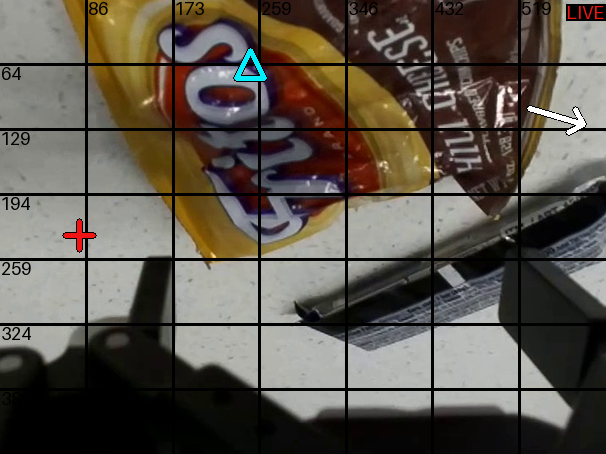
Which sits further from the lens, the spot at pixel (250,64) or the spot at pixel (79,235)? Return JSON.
{"value": "spot at pixel (79,235)"}

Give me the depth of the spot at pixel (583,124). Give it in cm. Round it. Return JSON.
{"value_cm": 23}

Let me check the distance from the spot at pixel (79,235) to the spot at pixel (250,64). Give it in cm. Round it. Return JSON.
{"value_cm": 13}

